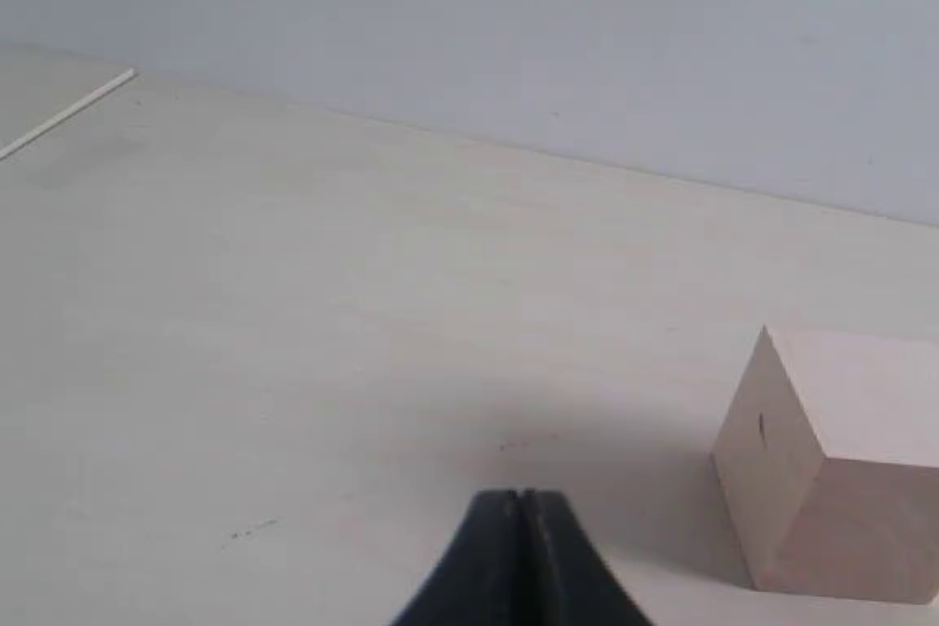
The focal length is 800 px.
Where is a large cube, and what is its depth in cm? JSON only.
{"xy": [863, 462], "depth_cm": 29.0}
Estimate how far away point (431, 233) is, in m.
0.532
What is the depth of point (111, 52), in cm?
67.3
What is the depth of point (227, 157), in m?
0.577
